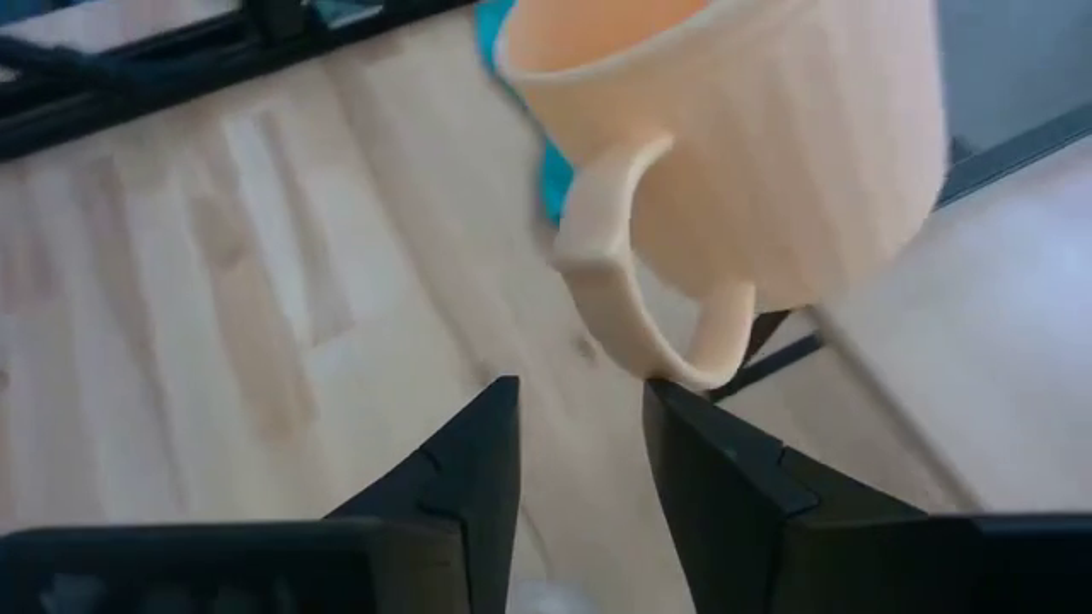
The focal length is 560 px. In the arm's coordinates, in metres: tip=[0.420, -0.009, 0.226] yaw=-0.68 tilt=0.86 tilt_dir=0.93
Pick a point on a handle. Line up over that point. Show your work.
Handle: pixel (592, 253)
Spot straight below the gripper: (582, 538)
Offset right in the picture ≈ -0.001 m
Offset up in the picture ≈ 0.014 m
Picture right, in the arm's axes = (cos(yaw), sin(yaw)) = (cos(-0.68), sin(-0.68)) = (0.778, -0.629)
Picture up, in the arm's axes = (-sin(yaw), cos(yaw)) = (0.629, 0.778)
Move = offset right * picture right + offset up * picture up = -0.001 * (0.778, -0.629) + 0.014 * (0.629, 0.778) = (0.008, 0.012) m
New position = tip + move = (0.420, -0.009) + (0.008, 0.012) = (0.428, 0.003) m
Distance to move = sqrt(0.008^2 + 0.012^2) = 0.014 m
Already lined up (within 0.02 m)? 0.014 < 0.02, so yes
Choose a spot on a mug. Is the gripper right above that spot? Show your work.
Mug: pixel (741, 113)
Spot straight below the gripper: (582, 538)
Offset right in the picture ≈ 0.024 m
Offset up in the picture ≈ 0.037 m
Picture right, in the arm's axes = (cos(yaw), sin(yaw)) = (cos(-0.68), sin(-0.68)) = (0.778, -0.629)
Picture up, in the arm's axes = (-sin(yaw), cos(yaw)) = (0.629, 0.778)
Move = offset right * picture right + offset up * picture up = 0.024 * (0.778, -0.629) + 0.037 * (0.629, 0.778) = (0.042, 0.014) m
New position = tip + move = (0.420, -0.009) + (0.042, 0.014) = (0.462, 0.005) m
Distance to move = sqrt(0.042^2 + 0.014^2) = 0.044 m
Lined up (within 0.02 m)? 0.044 >= 0.02, so no
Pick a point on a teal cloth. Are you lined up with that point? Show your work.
Teal cloth: pixel (551, 186)
Spot straight below the gripper: (582, 538)
Offset right in the picture ≈ -0.015 m
Offset up in the picture ≈ 0.243 m
Picture right, in the arm's axes = (cos(yaw), sin(yaw)) = (cos(-0.68), sin(-0.68)) = (0.778, -0.629)
Picture up, in the arm's axes = (-sin(yaw), cos(yaw)) = (0.629, 0.778)
Move = offset right * picture right + offset up * picture up = -0.015 * (0.778, -0.629) + 0.243 * (0.629, 0.778) = (0.141, 0.198) m
New position = tip + move = (0.420, -0.009) + (0.141, 0.198) = (0.561, 0.189) m
Distance to move = sqrt(0.141^2 + 0.198^2) = 0.243 m
Lined up (within 0.02 m)? 0.243 >= 0.02, so no
